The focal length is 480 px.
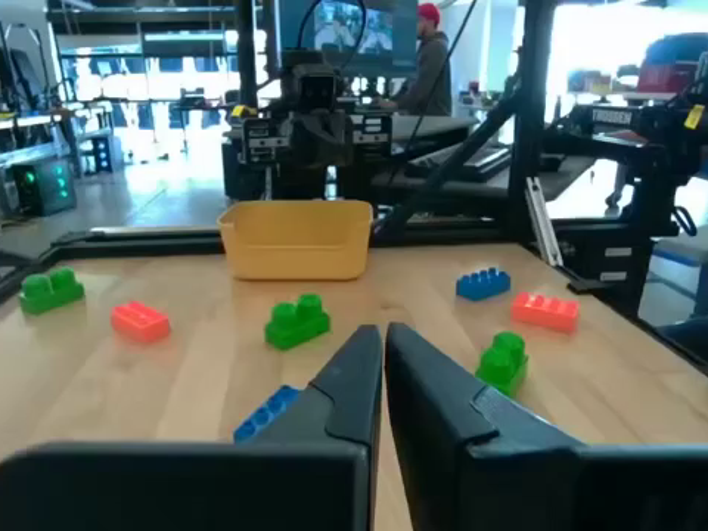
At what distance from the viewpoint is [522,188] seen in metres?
0.774

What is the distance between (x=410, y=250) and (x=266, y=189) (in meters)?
0.258

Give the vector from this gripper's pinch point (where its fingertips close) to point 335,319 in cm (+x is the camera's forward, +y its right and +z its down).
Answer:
(42.6, -2.8, 4.0)

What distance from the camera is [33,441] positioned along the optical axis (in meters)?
0.343

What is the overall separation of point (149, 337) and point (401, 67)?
3.820ft

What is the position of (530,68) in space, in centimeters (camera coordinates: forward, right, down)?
(69.8, 25.4, -28.4)

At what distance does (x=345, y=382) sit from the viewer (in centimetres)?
7.5

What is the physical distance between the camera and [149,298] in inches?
23.15

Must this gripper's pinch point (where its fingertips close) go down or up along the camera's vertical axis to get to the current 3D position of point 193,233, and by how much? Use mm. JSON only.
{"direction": "up", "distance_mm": 73}

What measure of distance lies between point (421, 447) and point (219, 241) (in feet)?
2.340

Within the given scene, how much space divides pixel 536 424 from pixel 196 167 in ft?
17.089

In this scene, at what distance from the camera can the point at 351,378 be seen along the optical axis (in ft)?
0.252

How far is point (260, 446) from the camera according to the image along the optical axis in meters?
0.037

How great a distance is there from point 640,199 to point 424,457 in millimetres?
877

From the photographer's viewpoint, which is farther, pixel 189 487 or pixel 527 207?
pixel 527 207

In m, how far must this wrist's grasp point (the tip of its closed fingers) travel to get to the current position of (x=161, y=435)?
0.305

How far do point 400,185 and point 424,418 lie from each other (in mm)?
887

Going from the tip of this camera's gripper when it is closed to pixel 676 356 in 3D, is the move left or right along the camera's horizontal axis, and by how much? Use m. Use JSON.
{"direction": "right", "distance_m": 0.301}

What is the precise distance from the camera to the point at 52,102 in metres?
4.216

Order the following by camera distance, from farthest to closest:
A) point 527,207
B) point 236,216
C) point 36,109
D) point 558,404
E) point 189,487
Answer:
point 36,109 → point 527,207 → point 236,216 → point 558,404 → point 189,487

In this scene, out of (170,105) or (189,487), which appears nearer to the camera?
(189,487)

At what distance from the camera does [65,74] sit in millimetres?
4226

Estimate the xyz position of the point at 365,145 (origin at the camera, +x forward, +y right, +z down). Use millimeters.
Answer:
(613, 13, -153)

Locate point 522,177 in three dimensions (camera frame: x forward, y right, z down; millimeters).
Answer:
(767, 267, -139)

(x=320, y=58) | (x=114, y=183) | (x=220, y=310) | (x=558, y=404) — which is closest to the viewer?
(x=558, y=404)

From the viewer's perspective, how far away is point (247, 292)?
0.603 meters
